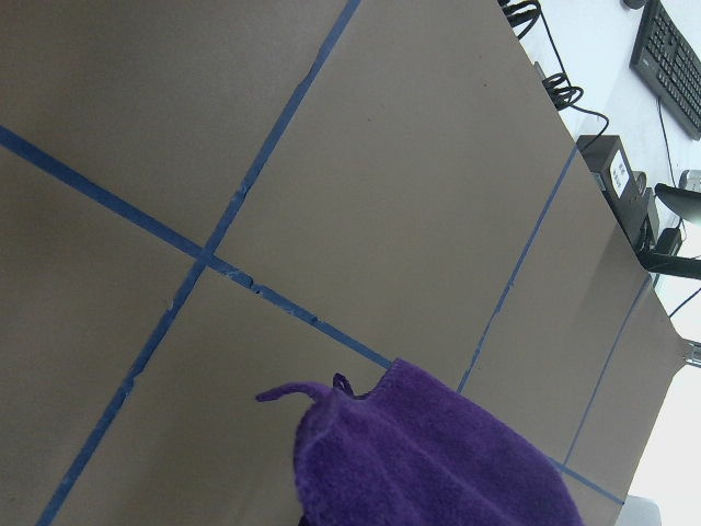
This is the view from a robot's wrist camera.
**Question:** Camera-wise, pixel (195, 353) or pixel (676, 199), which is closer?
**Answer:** Pixel (195, 353) is closest.

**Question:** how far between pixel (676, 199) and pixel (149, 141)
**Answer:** roughly 84.1 cm

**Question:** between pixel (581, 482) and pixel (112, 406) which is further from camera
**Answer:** Pixel (581, 482) is further.

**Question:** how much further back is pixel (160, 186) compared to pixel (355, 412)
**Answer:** 15.7 cm farther.

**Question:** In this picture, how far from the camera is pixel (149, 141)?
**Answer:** About 35.4 cm from the camera.

